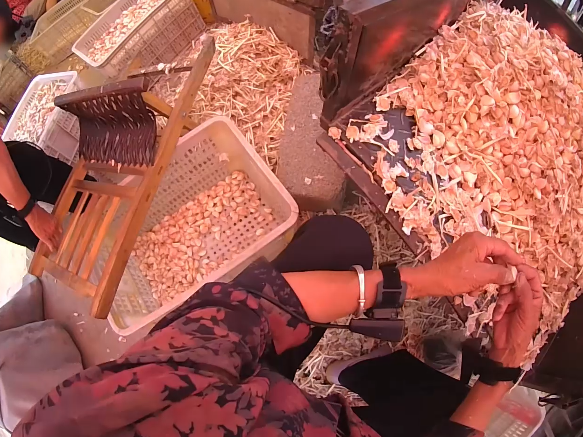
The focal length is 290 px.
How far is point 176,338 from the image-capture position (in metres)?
0.197

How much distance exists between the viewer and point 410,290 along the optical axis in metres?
0.294

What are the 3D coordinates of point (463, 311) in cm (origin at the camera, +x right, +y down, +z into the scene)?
(28.7, 15.2, 39.6)

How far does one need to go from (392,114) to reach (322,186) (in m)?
0.257

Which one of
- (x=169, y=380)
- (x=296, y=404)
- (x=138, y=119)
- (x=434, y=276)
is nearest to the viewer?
(x=169, y=380)

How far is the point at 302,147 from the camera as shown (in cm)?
70.0

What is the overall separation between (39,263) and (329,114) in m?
0.726

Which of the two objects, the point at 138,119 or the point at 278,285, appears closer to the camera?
the point at 278,285

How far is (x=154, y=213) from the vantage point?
2.541 feet

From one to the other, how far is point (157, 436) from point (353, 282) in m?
0.249

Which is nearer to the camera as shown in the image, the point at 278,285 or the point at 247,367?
the point at 247,367

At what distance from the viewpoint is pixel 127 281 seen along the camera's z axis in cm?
66.9

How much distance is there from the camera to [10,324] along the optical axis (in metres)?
0.515

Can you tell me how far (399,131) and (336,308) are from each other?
331 mm

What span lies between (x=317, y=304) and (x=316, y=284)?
0.023m

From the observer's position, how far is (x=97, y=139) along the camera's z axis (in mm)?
595

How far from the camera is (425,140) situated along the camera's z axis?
460mm

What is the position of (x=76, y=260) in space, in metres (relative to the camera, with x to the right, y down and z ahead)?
(-0.473, 0.102, 0.509)

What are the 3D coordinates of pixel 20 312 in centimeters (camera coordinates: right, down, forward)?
(-81.2, 31.4, 55.4)

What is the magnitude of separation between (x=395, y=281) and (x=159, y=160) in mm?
533

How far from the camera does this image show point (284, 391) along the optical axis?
0.804 ft

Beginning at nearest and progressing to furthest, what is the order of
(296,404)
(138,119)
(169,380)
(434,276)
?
(169,380) < (296,404) < (434,276) < (138,119)
